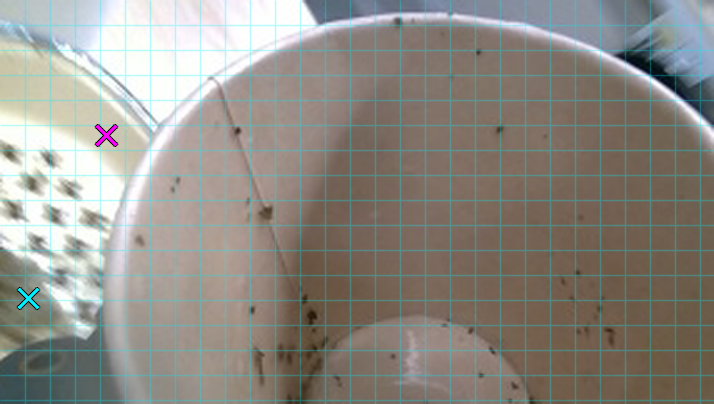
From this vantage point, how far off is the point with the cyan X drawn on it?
Roughly 15.7 cm.

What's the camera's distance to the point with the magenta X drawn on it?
It's 18.1 cm away.

